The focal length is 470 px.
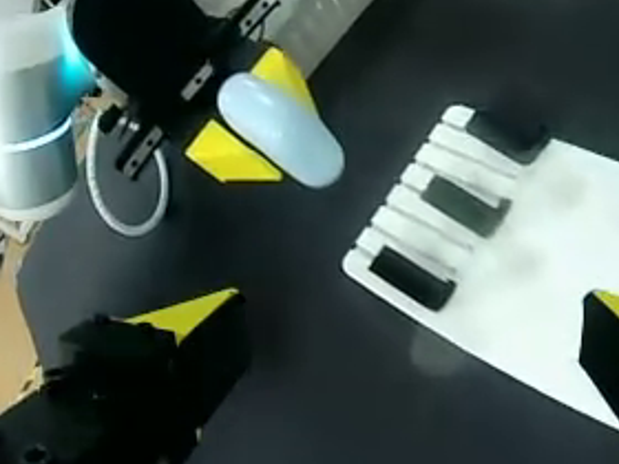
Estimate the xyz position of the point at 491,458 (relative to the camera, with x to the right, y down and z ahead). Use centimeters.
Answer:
(9.8, 14.3, 24.5)

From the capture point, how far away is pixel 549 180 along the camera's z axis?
0.930 ft

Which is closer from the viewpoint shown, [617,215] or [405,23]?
[617,215]

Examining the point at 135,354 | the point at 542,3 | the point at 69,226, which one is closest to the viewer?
the point at 135,354

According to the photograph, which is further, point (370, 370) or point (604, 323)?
point (370, 370)

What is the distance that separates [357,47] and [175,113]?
0.845 ft

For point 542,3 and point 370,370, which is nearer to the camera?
point 370,370

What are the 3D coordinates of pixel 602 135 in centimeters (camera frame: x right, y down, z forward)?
(20.5, -6.3, 27.8)

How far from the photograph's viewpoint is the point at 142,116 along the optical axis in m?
0.250

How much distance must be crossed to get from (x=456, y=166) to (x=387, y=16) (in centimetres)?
21.4

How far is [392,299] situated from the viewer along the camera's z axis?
0.314 meters

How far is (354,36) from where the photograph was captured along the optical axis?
1.486ft

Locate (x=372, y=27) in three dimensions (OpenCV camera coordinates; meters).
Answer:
(0.060, -0.210, 0.447)

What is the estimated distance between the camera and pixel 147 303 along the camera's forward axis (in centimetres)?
44.8

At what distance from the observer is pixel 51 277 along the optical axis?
0.569 meters

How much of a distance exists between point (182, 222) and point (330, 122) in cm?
18.1

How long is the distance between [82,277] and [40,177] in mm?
213

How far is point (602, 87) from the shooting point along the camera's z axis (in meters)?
0.290

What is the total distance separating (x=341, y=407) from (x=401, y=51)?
31.6 cm

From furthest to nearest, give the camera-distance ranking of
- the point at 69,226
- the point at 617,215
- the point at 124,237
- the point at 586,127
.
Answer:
1. the point at 69,226
2. the point at 124,237
3. the point at 586,127
4. the point at 617,215

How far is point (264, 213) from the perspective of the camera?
41.2 cm

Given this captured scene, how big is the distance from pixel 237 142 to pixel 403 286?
14.8 centimetres

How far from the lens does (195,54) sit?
0.252 m
